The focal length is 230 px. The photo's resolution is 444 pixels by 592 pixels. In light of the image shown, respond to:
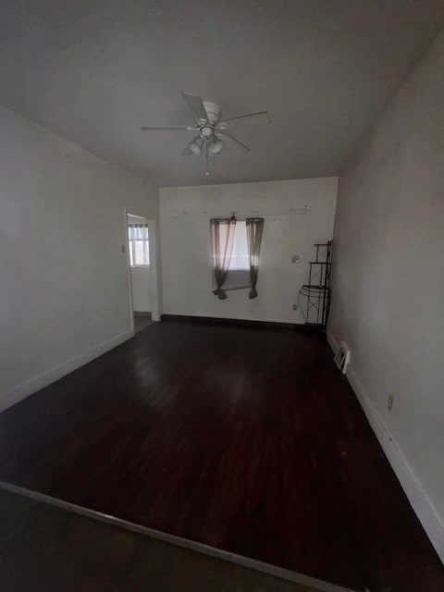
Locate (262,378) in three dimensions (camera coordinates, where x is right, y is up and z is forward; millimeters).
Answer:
(453, -933, 2555)

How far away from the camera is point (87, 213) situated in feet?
9.18

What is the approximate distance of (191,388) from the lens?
235 centimetres

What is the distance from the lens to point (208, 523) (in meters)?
1.17

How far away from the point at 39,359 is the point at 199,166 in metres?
3.09

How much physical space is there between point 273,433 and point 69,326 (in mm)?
2457

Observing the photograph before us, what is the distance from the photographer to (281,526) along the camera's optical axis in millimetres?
1151

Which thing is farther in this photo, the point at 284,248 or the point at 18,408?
the point at 284,248

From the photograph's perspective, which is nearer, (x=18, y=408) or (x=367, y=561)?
(x=367, y=561)

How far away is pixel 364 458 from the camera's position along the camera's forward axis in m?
1.55

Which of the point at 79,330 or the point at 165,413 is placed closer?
the point at 165,413

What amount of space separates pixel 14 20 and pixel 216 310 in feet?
12.7

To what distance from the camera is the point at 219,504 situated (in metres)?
1.26

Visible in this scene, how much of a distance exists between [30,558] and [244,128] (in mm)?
3256

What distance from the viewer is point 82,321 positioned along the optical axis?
2.83 metres

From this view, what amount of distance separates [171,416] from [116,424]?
0.45 metres

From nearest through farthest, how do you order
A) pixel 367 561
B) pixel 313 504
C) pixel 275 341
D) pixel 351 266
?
pixel 367 561 → pixel 313 504 → pixel 351 266 → pixel 275 341

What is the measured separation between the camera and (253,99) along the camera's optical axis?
71.7 inches

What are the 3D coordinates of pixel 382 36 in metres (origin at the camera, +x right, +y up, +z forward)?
(0.92, 1.48, 1.29)

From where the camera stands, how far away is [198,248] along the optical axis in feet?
14.3

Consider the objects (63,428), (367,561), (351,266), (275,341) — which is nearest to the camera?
(367,561)

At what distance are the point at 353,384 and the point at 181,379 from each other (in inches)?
71.0

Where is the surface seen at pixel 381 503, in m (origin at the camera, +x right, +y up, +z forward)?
(0.89, -1.16, 1.27)
